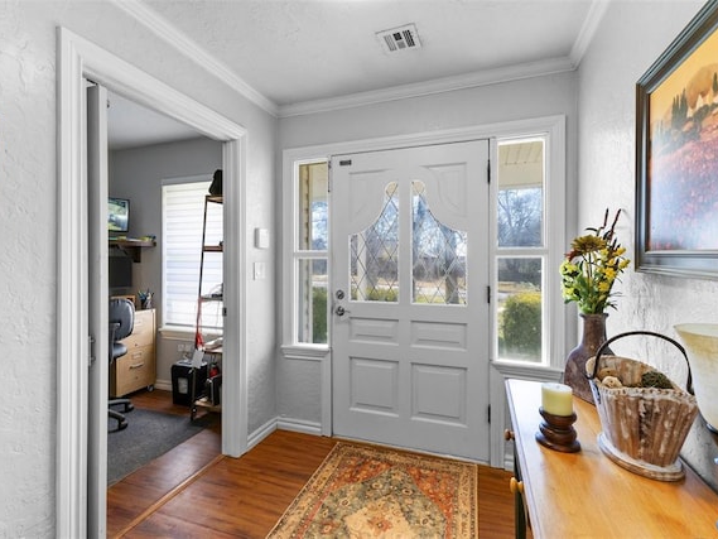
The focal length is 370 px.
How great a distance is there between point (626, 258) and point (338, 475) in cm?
189

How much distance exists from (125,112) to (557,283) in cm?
341

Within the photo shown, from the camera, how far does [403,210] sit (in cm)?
250

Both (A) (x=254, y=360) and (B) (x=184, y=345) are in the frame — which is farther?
(B) (x=184, y=345)

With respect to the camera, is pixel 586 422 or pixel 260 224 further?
pixel 260 224

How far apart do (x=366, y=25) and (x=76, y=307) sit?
72.1 inches

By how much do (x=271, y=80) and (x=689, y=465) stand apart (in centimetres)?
266

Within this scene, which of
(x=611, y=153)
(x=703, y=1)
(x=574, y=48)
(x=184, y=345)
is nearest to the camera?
(x=703, y=1)

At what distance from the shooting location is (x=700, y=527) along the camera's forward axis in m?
0.70

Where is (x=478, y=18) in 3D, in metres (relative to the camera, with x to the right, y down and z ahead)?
(0.58, -1.22, 1.79)

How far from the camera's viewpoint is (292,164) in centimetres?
279

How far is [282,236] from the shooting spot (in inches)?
110

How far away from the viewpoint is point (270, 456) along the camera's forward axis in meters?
2.44

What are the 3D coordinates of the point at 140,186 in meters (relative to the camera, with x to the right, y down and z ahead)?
(-2.27, -0.87, 3.82)

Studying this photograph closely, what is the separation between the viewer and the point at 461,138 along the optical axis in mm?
2366

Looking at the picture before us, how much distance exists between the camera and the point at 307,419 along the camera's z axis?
2.76 metres

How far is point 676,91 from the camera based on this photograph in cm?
98

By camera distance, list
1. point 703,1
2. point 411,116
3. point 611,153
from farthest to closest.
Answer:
point 411,116
point 611,153
point 703,1

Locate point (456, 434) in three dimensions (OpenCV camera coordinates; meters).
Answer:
(0.63, 1.08, 2.40)

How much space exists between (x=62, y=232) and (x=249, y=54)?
1.39 meters

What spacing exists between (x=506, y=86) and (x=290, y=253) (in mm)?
1828

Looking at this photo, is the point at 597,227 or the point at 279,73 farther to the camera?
the point at 279,73

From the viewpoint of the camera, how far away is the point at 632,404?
840 millimetres
